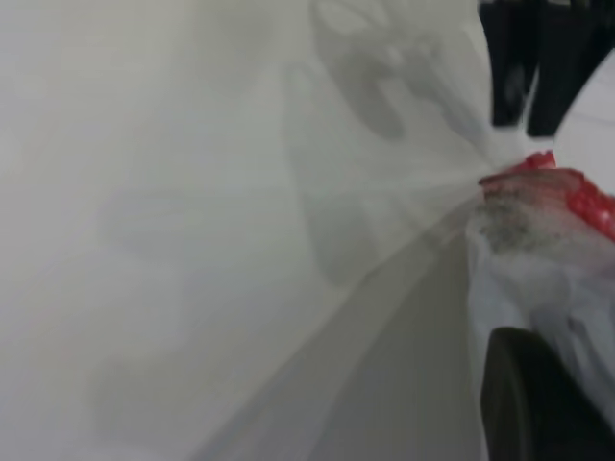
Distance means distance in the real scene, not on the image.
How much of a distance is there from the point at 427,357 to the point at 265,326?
0.08 m

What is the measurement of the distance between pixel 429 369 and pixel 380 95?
187 mm

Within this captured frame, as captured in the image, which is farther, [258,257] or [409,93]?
[409,93]

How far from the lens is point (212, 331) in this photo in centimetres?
25.9

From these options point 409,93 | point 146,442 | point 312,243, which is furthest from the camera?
point 409,93

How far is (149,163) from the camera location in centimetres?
29.5

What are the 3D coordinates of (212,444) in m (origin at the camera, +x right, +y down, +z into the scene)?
(-0.040, 0.082, 0.234)

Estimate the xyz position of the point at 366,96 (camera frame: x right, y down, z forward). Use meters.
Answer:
(0.034, -0.091, 0.381)

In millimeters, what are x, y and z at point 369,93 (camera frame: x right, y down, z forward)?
(36, -94, 383)

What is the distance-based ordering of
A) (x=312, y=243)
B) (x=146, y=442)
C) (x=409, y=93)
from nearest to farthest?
(x=146, y=442), (x=312, y=243), (x=409, y=93)

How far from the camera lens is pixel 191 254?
27.6cm

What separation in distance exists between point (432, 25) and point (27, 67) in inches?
11.56

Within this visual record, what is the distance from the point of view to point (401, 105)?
38.8cm

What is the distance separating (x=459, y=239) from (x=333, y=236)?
0.260ft

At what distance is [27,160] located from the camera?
0.27 m

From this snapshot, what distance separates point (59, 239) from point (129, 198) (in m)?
0.04

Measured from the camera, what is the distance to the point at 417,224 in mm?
334

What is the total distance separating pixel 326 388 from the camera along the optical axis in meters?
0.26

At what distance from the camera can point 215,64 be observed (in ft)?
1.15

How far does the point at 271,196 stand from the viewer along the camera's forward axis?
310 millimetres

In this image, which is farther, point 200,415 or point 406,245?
point 406,245

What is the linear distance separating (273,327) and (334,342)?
1.18 inches
